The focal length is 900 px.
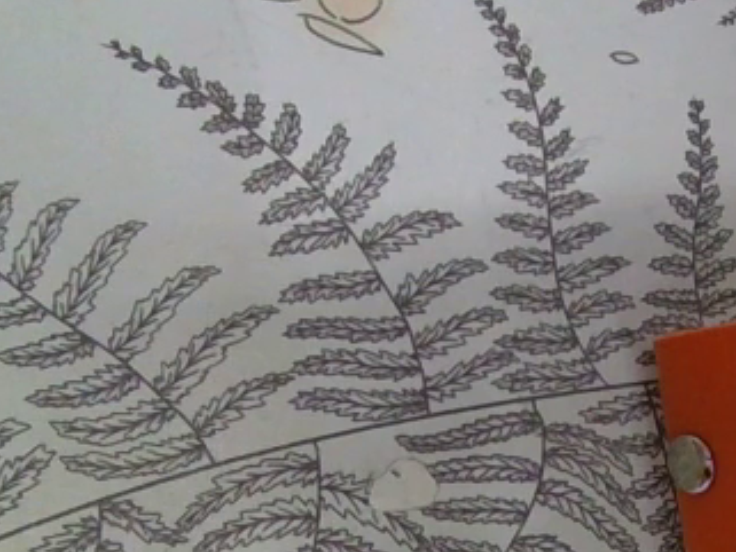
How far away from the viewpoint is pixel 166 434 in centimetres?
10.2

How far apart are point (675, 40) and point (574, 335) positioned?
0.039m

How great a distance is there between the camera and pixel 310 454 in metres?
0.101

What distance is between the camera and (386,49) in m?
0.108

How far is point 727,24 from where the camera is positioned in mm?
107

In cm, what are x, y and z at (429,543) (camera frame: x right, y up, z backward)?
(0.7, -3.0, -9.9)

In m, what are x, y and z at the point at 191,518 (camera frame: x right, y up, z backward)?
(-0.019, -0.027, -0.100)

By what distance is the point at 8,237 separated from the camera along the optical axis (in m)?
0.107

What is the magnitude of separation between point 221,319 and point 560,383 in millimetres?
39

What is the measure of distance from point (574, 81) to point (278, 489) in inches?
2.32

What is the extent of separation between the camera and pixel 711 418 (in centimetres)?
9.0

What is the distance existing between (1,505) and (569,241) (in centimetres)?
7.0

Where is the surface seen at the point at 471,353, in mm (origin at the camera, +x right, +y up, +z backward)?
(12, -9, -102)

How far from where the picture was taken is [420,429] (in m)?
0.101

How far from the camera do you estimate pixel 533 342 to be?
0.102 m

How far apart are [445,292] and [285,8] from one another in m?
0.039

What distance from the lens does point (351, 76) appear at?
0.108m
